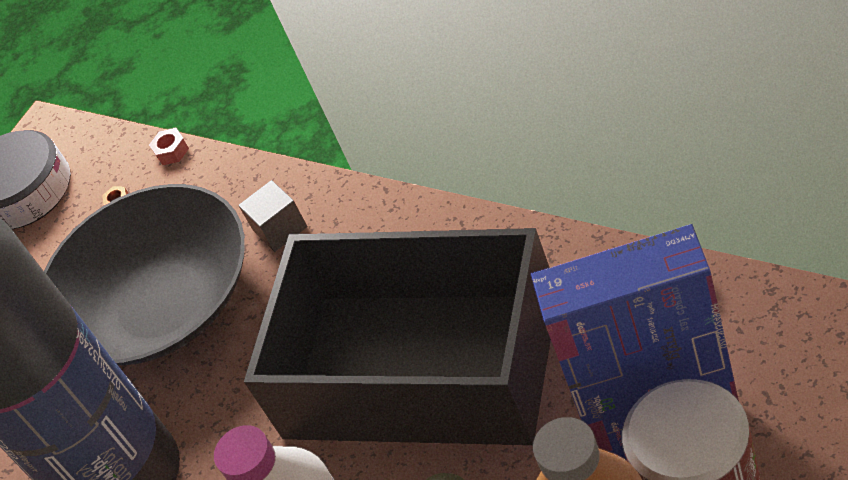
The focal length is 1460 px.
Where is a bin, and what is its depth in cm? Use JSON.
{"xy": [404, 331], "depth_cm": 100.9}
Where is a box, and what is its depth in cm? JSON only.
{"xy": [633, 326], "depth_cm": 78.0}
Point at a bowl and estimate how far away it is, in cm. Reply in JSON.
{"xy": [151, 269], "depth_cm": 111.4}
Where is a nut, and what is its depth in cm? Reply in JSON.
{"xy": [169, 146], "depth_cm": 120.2}
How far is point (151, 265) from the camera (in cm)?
111.6
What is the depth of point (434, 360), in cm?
98.6
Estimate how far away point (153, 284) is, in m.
1.103
